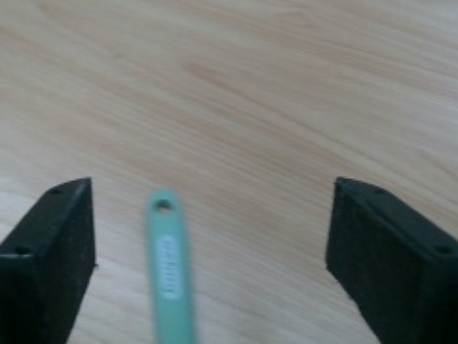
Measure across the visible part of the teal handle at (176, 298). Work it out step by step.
Actual span ≈ 1.3 cm
Endpoints: (155, 301), (191, 297)
Span in pixels = √((191 - 155)² + (301 - 297)²) = 36 px
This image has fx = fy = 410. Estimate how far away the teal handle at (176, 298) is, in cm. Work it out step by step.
Depth = focal length · actual span / span in pixels = 410 · 1.3 / 36 = 14.8 cm
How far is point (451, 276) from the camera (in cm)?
6.8
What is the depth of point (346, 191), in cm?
9.2
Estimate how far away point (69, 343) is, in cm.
14.6
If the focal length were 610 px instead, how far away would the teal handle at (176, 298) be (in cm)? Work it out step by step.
Depth = focal length · actual span / span in pixels = 610 · 1.3 / 36 = 22.0 cm
